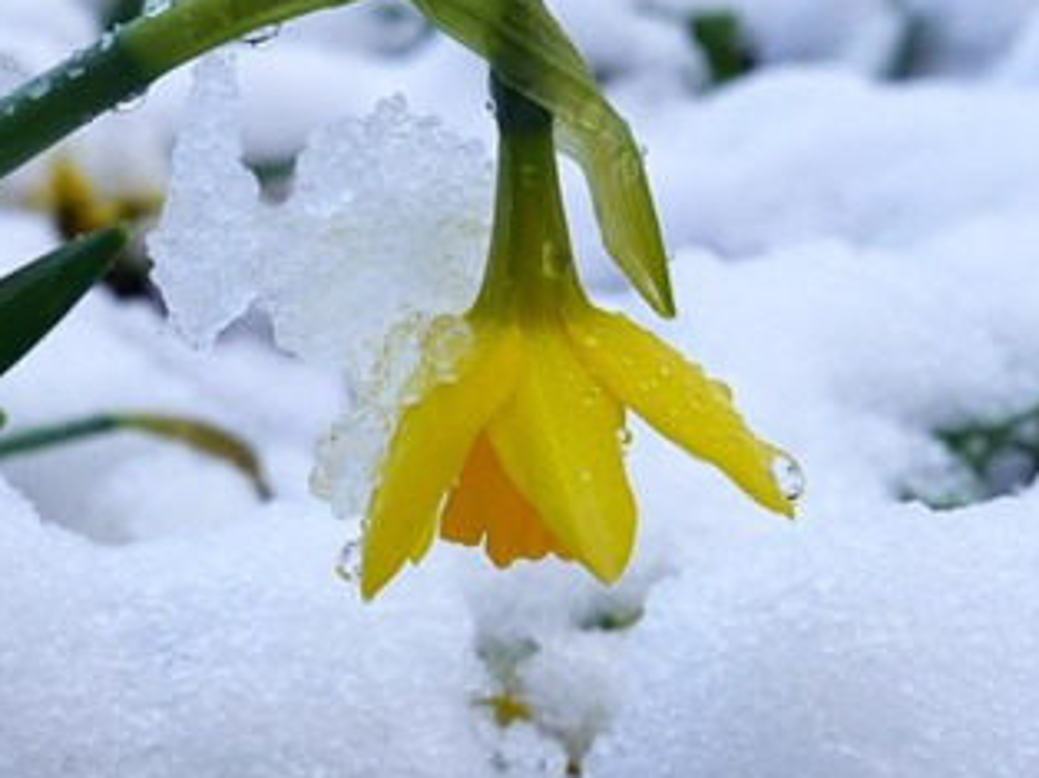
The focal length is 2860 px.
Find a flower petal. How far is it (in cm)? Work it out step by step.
Position in the image: (435, 455)
Opposite edges: (362, 587), (504, 329)
Apparent size = √((504 − 362)² + (587 − 329)²) = 294 px
Real size ≈ 2.6 cm
Depth = focal length × real size / apparent size = 2860 × 2.6 / 294 = 25.3 cm
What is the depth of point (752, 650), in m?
0.293
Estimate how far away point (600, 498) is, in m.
0.257
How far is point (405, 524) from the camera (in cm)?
25.2
